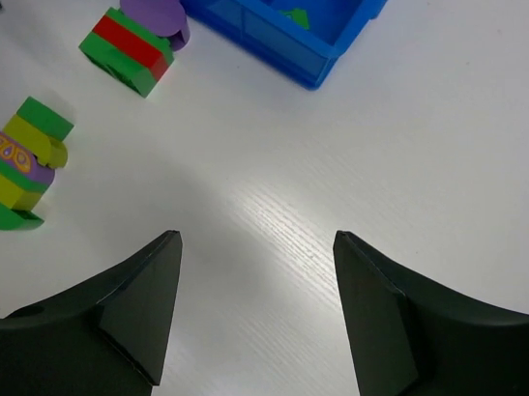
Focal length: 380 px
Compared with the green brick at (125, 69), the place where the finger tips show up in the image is lower.
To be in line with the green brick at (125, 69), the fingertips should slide 11.1 centimetres left.
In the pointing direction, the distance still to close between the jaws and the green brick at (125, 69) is 19.9 centimetres.
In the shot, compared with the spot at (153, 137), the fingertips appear lower.
